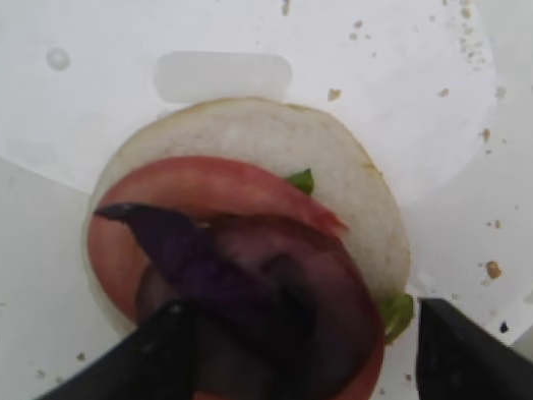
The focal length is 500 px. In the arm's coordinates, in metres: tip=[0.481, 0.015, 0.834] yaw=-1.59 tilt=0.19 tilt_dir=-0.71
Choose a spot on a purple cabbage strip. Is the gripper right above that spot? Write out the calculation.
Purple cabbage strip: pixel (206, 279)
Spot straight below the gripper: (307, 334)
Gap right in the image ≈ -0.023 m
Gap up in the image ≈ 0.016 m
Image right, in the arm's axes = (cos(yaw), sin(yaw)) = (cos(-1.59), sin(-1.59)) = (-0.019, -1.000)
Image up, in the arm's axes = (-sin(yaw), cos(yaw)) = (1.000, -0.019)
Move = gap right × image right + gap up × image up = -0.023 × (-0.019, -1.000) + 0.016 × (1.000, -0.019) = (0.016, 0.023) m
New position = tip + move = (0.481, 0.015) + (0.016, 0.023) = (0.497, 0.038) m
Length of the move = √(0.016² + 0.023²) = 0.028 m
Lined up (within 0.02 m)? 0.028 ≥ 0.02, so no
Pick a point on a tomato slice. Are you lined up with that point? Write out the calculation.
Tomato slice: pixel (196, 193)
Spot straight below the gripper: (307, 334)
Gap right in the image ≈ -0.026 m
Gap up in the image ≈ 0.033 m
Image right, in the arm's axes = (cos(yaw), sin(yaw)) = (cos(-1.59), sin(-1.59)) = (-0.019, -1.000)
Image up, in the arm's axes = (-sin(yaw), cos(yaw)) = (1.000, -0.019)
Move = gap right × image right + gap up × image up = -0.026 × (-0.019, -1.000) + 0.033 × (1.000, -0.019) = (0.033, 0.025) m
New position = tip + move = (0.481, 0.015) + (0.033, 0.025) = (0.514, 0.040) m
Length of the move = √(0.033² + 0.025²) = 0.041 m
Lined up (within 0.02 m)? 0.041 ≥ 0.02, so no
